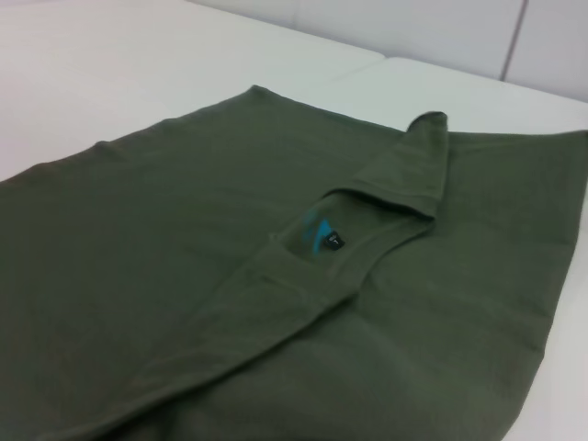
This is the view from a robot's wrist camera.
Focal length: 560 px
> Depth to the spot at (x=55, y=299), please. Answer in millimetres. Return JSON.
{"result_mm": 345}
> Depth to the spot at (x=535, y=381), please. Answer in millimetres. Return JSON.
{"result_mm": 320}
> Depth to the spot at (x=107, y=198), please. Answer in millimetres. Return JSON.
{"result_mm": 455}
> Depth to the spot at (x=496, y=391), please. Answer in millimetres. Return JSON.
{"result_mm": 308}
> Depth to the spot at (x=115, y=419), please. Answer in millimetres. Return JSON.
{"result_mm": 271}
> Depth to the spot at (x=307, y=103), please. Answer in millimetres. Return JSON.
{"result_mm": 703}
